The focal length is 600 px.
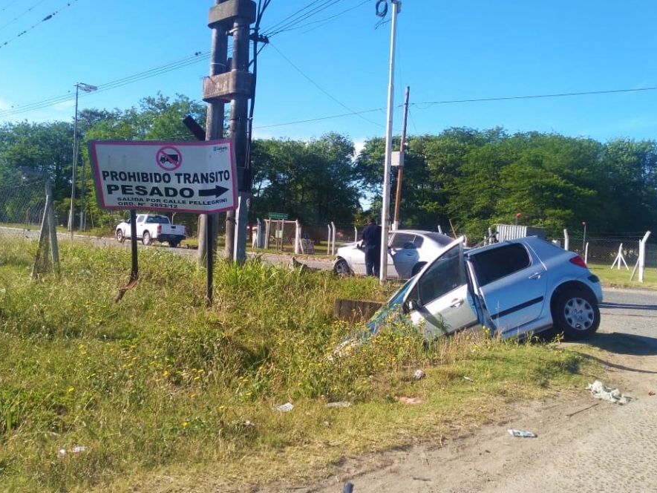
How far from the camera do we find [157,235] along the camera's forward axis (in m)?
30.1

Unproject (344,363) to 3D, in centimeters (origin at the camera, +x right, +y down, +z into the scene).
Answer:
(17, 121, 624)

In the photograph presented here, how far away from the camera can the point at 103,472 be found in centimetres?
374

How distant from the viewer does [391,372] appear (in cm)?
622

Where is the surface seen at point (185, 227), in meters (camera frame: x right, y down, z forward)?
(-8.27, -1.10, 35.23)

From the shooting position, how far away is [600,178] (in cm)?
4761

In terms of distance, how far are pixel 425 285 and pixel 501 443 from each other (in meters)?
3.62

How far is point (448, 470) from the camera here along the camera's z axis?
3948 millimetres

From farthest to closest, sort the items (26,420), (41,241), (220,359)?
(41,241) > (220,359) > (26,420)

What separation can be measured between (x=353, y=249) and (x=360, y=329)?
981cm

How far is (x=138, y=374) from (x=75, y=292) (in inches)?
151

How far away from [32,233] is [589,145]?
1863 inches

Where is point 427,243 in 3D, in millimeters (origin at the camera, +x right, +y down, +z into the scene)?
(2548, -87, 15523)

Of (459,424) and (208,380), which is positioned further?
(208,380)

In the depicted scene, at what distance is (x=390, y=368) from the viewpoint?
20.8 feet

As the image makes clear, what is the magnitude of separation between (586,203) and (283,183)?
77.2 feet

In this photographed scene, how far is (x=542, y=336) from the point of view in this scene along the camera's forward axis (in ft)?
26.7

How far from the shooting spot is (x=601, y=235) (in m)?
46.0

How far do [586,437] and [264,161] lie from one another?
4554 centimetres

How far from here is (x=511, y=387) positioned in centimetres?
565

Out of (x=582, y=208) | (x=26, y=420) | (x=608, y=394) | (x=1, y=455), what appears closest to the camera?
(x=1, y=455)

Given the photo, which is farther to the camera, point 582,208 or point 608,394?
point 582,208

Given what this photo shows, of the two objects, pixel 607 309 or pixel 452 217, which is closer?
pixel 607 309
